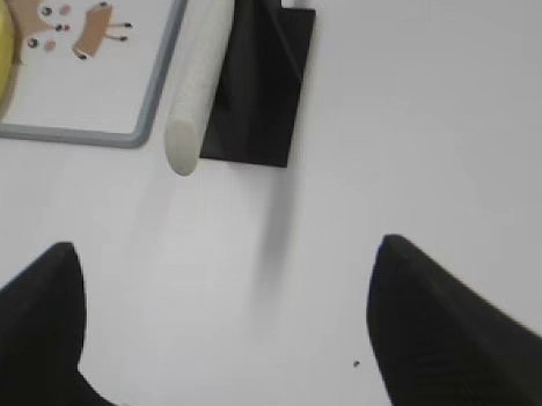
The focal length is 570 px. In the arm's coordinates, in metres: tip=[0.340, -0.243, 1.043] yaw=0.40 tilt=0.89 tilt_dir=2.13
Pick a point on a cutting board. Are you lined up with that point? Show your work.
Cutting board: pixel (96, 9)
Going straight down, the gripper lands at: (304, 387)
Error right in the picture ≈ -0.163 m
Error up in the picture ≈ 0.323 m
Picture right, in the arm's axes = (cos(yaw), sin(yaw)) = (cos(0.40), sin(0.40)) = (0.921, 0.389)
Picture up, in the arm's axes = (-sin(yaw), cos(yaw)) = (-0.389, 0.921)
Move = error right × picture right + error up × picture up = -0.163 × (0.921, 0.389) + 0.323 × (-0.389, 0.921) = (-0.276, 0.234) m
Target = tip + move = (0.340, -0.243) + (-0.276, 0.234) = (0.064, -0.009) m
Length of the move = √((-0.276)² + 0.234²) = 0.362 m
Lined up (within 0.02 m)? 0.362 ≥ 0.02, so no
